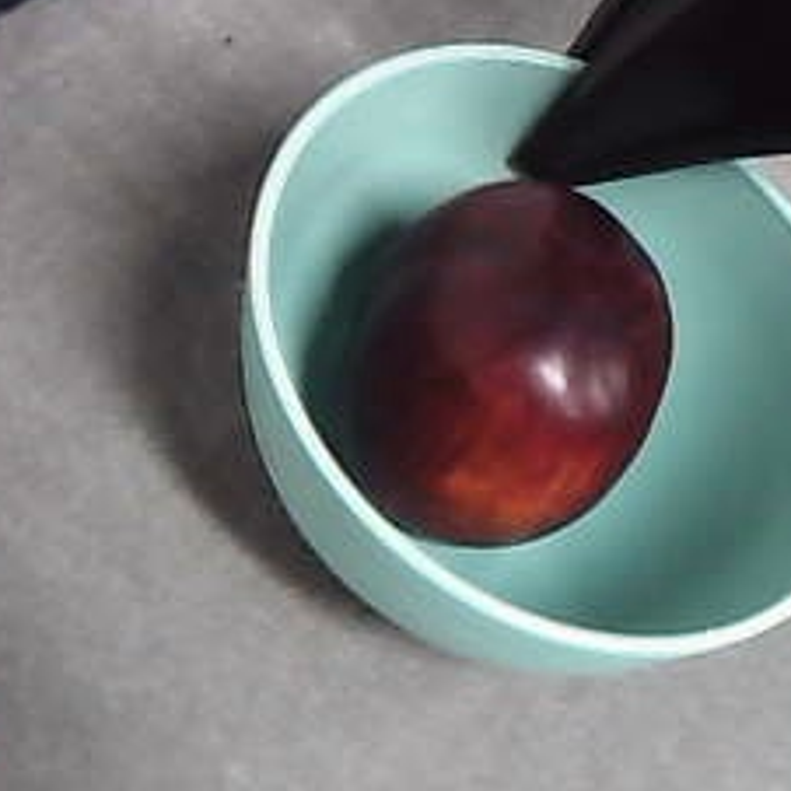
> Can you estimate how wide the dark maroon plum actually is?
5 cm.
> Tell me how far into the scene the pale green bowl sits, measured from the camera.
31 cm.
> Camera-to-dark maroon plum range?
26 cm.
